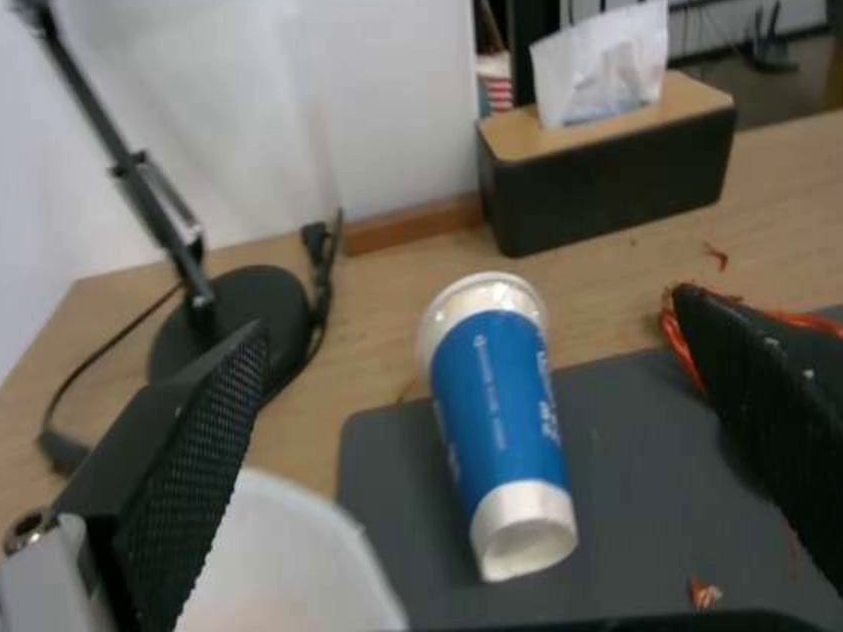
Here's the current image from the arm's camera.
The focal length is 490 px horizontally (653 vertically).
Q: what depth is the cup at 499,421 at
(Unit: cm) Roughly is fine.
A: Approximately 26 centimetres
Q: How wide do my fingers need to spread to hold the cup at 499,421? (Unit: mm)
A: Approximately 68 millimetres
